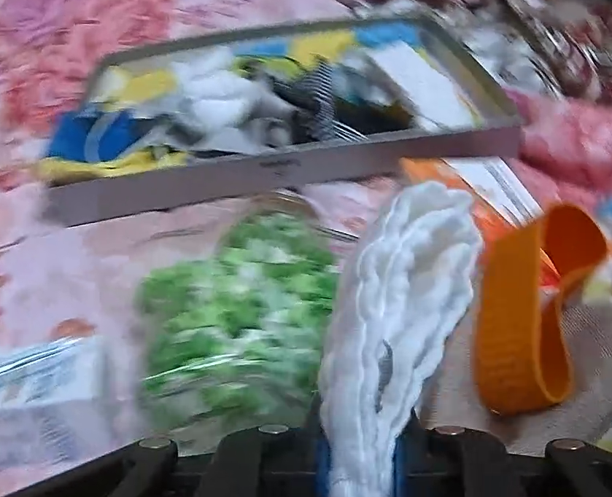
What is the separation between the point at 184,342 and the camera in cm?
23.7

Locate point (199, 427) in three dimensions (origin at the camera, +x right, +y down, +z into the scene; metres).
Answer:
(-0.046, 0.074, 0.217)

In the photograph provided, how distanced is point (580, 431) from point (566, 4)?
0.491 meters

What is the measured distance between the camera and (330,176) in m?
0.387

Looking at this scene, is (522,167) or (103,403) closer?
(103,403)

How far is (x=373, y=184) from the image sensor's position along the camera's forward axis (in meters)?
0.389

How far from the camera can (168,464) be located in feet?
0.288

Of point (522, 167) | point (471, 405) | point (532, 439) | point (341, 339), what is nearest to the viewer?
point (341, 339)

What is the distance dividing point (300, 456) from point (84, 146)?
0.389 m

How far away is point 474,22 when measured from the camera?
1.785 ft

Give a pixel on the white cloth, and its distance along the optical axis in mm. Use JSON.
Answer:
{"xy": [398, 300], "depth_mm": 127}

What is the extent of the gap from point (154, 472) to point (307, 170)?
31.4cm

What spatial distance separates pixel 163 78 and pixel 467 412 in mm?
467

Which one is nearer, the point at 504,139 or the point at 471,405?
the point at 471,405

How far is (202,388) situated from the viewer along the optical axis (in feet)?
0.716

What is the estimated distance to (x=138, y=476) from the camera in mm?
81

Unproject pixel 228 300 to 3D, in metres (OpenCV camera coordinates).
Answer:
(-0.037, 0.024, 0.257)

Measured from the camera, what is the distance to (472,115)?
41.7 cm
